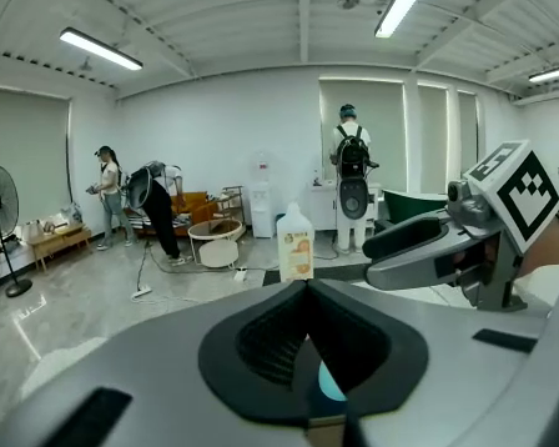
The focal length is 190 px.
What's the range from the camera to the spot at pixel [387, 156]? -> 276.3 cm
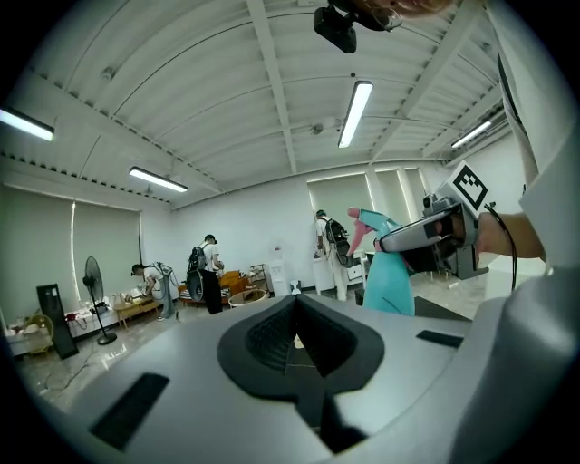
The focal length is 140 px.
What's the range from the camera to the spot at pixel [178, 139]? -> 140.1 cm
